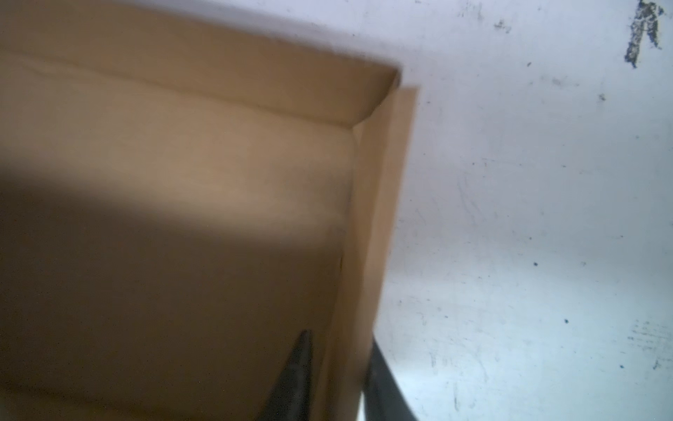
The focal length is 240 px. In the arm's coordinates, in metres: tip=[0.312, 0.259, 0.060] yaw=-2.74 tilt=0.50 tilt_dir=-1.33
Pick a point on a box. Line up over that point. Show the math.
Box: pixel (204, 149)
Spot straight below the gripper: (328, 300)
Offset right in the image ≈ -0.071 m
Offset up in the image ≈ 0.081 m
Image right, in the arm's axes = (cos(yaw), sin(yaw)) = (cos(-2.74), sin(-2.74)) = (-0.920, -0.391)
Image up, in the arm's axes = (-sin(yaw), cos(yaw)) = (0.391, -0.920)
Move = offset right × image right + offset up × image up = -0.071 × (-0.920, -0.391) + 0.081 × (0.391, -0.920) = (0.097, -0.047) m
Target = tip + move = (0.312, 0.259) + (0.097, -0.047) = (0.409, 0.212) m
Length of the move = √(0.097² + (-0.047)²) = 0.108 m
Already lined up (within 0.02 m)? 0.108 ≥ 0.02, so no
